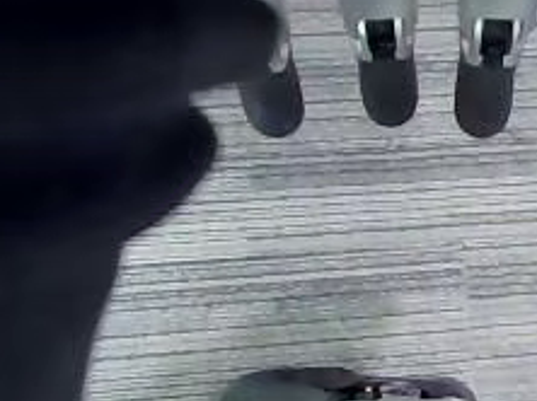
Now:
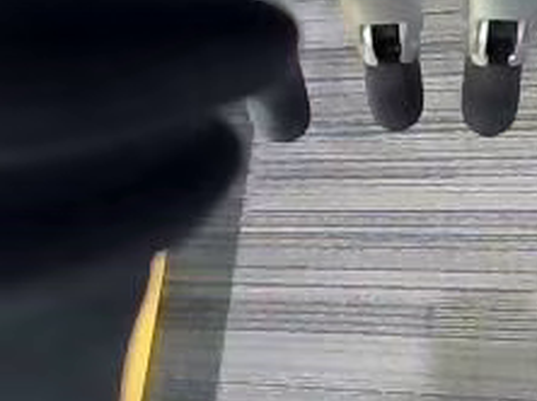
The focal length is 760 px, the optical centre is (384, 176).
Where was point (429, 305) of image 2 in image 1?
hidden
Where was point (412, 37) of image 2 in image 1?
moved
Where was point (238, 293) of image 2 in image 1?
out of view
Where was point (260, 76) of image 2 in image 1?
on the gripper
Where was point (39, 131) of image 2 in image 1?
on the gripper
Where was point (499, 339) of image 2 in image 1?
out of view
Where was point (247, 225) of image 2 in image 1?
out of view
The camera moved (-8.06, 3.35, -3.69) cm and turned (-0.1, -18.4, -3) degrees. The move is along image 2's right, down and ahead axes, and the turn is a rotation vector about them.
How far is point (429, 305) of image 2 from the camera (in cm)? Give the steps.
Same point in image 1: hidden, so can't triangulate
Depth by eye ≈ 65.5 cm
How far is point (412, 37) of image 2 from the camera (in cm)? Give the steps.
Same point in image 1: it moved, so can't triangulate
Depth by eye ≈ 20.2 cm
